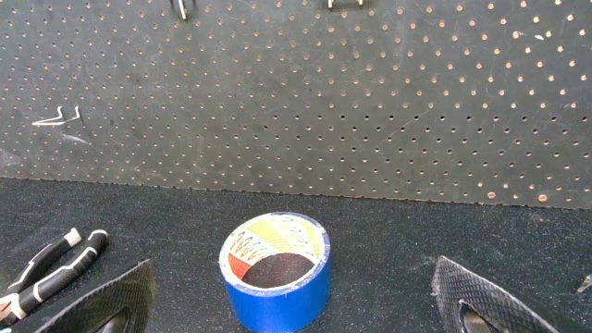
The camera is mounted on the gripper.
What translation of the gripper, in its own frame, lands the fingertips on the blue tape roll at x=276, y=269? In centimeters, please. Count right and down and forward as positive.
-2.0, 14.9, 13.7
How far would the fingers have to move in a straight line to touch the black pegboard at x=370, y=103? In centimeters, please.
25.8
